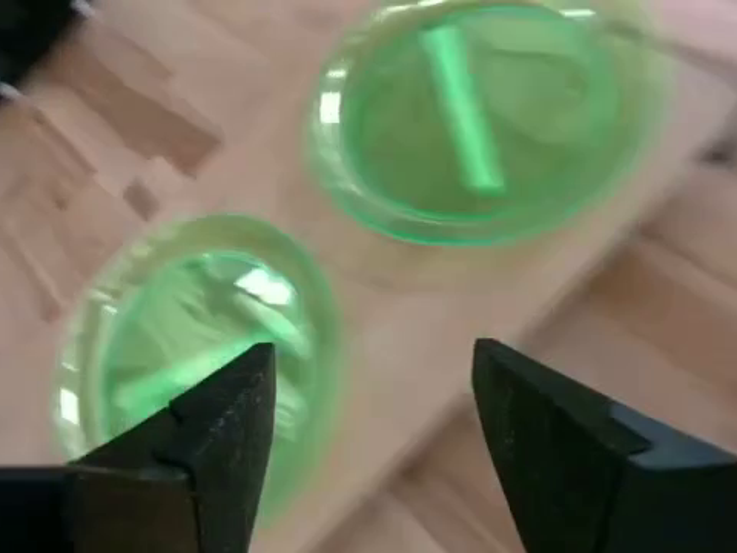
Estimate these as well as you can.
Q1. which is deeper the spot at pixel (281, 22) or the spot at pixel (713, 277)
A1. The spot at pixel (281, 22)

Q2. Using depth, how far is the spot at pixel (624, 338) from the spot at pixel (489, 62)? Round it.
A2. About 15 cm

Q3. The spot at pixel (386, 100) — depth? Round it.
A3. About 26 cm

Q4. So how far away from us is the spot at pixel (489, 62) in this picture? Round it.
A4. About 25 cm

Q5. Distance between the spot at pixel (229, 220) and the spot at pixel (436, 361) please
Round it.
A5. About 13 cm

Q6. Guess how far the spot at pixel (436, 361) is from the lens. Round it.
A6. About 21 cm

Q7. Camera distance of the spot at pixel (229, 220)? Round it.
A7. About 25 cm

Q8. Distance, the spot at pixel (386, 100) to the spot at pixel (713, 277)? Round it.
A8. About 17 cm

